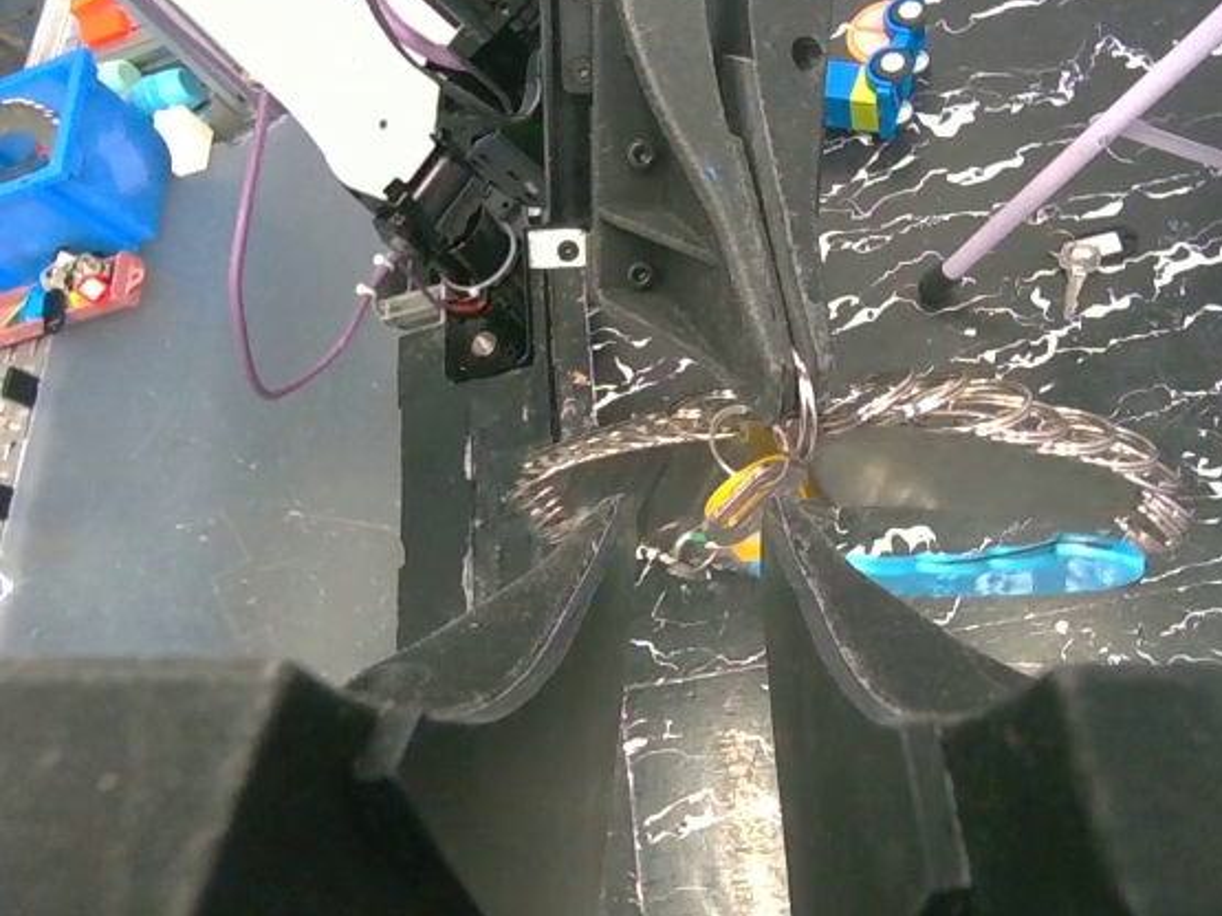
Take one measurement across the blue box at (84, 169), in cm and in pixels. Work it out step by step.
Real size ≈ 17.9 cm
Edges: (84, 49), (84, 249)
Size in pixels = 249 - 49 = 200 px
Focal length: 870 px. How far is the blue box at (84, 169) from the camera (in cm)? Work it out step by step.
Distance = focal length * real size / size in pixels = 870 * 17.9 / 200 = 77.9 cm
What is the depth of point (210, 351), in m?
0.74
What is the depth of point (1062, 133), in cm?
59.5
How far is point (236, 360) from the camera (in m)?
0.73
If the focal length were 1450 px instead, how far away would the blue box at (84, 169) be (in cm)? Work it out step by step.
Distance = focal length * real size / size in pixels = 1450 * 17.9 / 200 = 129.8 cm
